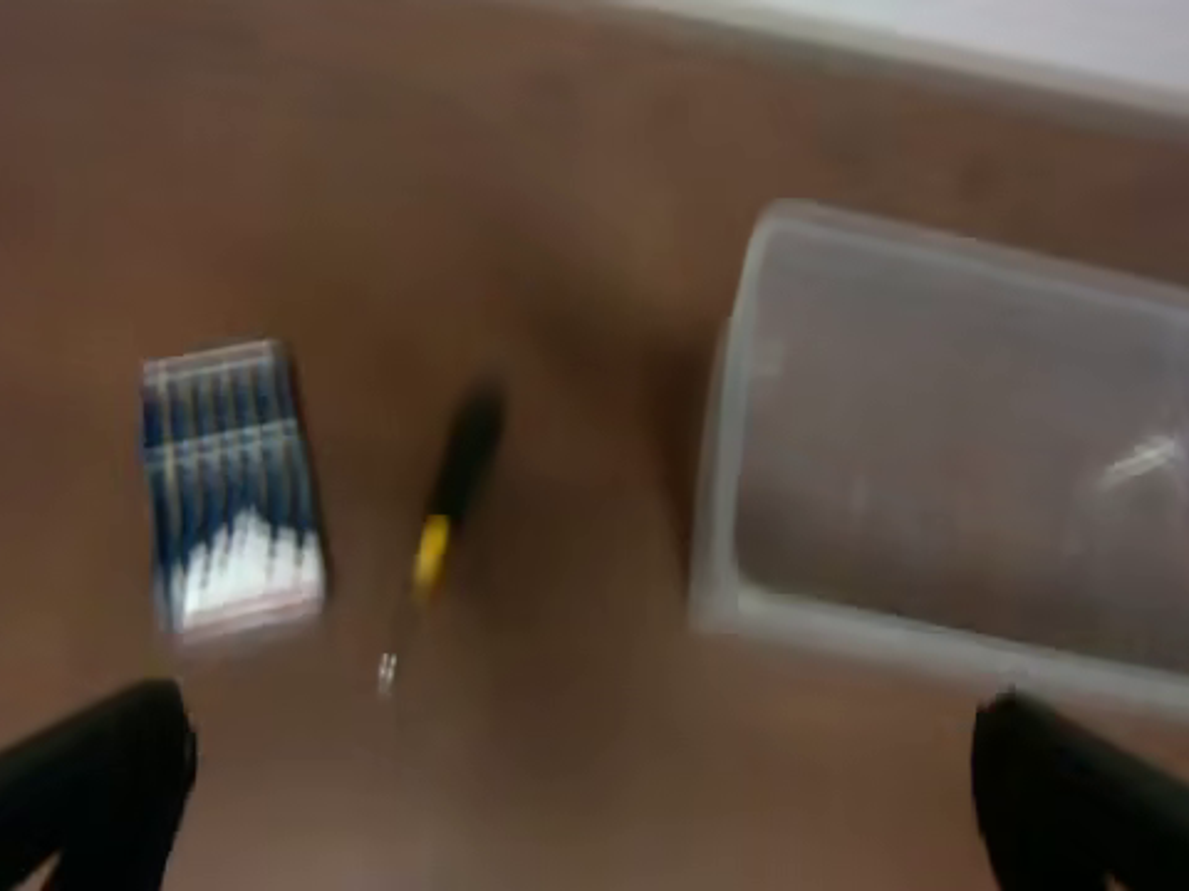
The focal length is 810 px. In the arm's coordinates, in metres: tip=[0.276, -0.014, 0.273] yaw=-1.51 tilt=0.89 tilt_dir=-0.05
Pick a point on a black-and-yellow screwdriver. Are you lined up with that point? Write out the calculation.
Black-and-yellow screwdriver: pixel (444, 483)
Spot straight below the gripper: (489, 788)
Gap right in the picture ≈ -0.031 m
Gap up in the picture ≈ 0.139 m
Picture right, in the arm's axes = (cos(yaw), sin(yaw)) = (cos(-1.51), sin(-1.51)) = (0.061, -0.998)
Picture up, in the arm's axes = (-sin(yaw), cos(yaw)) = (0.998, 0.061)
Move = gap right × picture right + gap up × picture up = -0.031 × (0.061, -0.998) + 0.139 × (0.998, 0.061) = (0.137, 0.039) m
Target = tip + move = (0.276, -0.014) + (0.137, 0.039) = (0.413, 0.025) m
Distance to move = √(0.137² + 0.039²) = 0.142 m
Lined up (within 0.02 m)? 0.142 ≥ 0.02, so no
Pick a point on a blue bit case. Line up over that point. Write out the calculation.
Blue bit case: pixel (236, 483)
Spot straight below the gripper: (489, 788)
Gap right in the picture ≈ -0.128 m
Gap up in the picture ≈ 0.131 m
Picture right, in the arm's axes = (cos(yaw), sin(yaw)) = (cos(-1.51), sin(-1.51)) = (0.061, -0.998)
Picture up, in the arm's axes = (-sin(yaw), cos(yaw)) = (0.998, 0.061)
Move = gap right × picture right + gap up × picture up = -0.128 × (0.061, -0.998) + 0.131 × (0.998, 0.061) = (0.123, 0.136) m
Target = tip + move = (0.276, -0.014) + (0.123, 0.136) = (0.399, 0.122) m
Distance to move = √(0.123² + 0.136²) = 0.183 m
Lined up before the move (within 0.02 m)? 0.183 ≥ 0.02, so no
